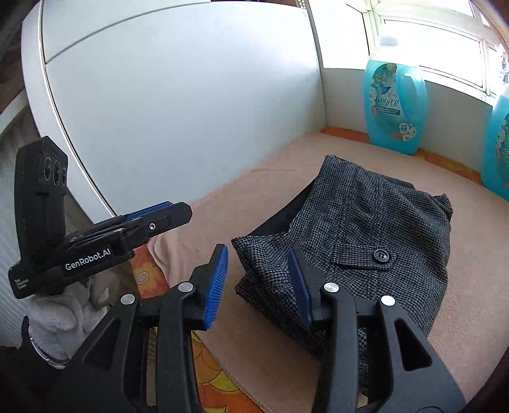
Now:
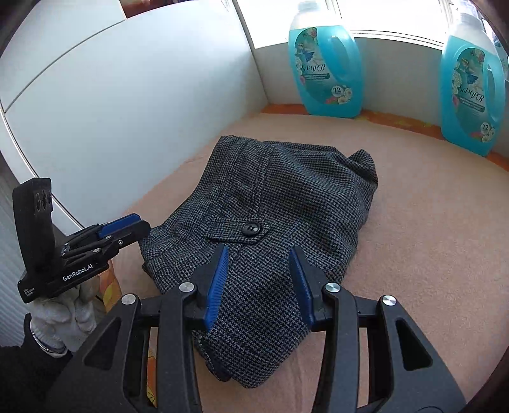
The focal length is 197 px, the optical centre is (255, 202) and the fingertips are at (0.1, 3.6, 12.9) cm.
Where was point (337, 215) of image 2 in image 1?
[443, 249]
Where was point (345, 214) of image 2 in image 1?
[447, 249]
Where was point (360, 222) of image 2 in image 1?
[449, 255]
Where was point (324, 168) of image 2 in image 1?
[425, 207]
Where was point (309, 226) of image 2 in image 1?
[424, 256]
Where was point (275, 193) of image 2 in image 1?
[394, 224]
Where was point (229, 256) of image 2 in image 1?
[370, 281]
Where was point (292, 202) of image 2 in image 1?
[409, 234]
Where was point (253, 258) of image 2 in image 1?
[393, 283]
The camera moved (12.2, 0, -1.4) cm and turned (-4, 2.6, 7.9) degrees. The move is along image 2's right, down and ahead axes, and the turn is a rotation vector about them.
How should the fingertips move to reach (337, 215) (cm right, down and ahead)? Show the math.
In image 1: (443, 249)
Lens distortion: too large to triangulate
Depth ≈ 15.1 cm
Right of the camera ≈ 6.7 cm
Down from the camera ≈ 1.1 cm
Offset = (right, down, depth) − fingertips = (6.7, 1.1, 15.1) − (0.1, 3.6, 12.9) = (6.6, -2.5, 2.2) cm
Between the fingers? no
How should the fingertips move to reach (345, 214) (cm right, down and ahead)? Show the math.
In image 1: (447, 249)
Lens distortion: too large to triangulate
Depth ≈ 15.3 cm
Right of the camera ≈ 7.6 cm
Down from the camera ≈ 1.0 cm
Offset = (right, down, depth) − fingertips = (7.6, 1.0, 15.3) − (0.1, 3.6, 12.9) = (7.5, -2.6, 2.4) cm
Between the fingers? no
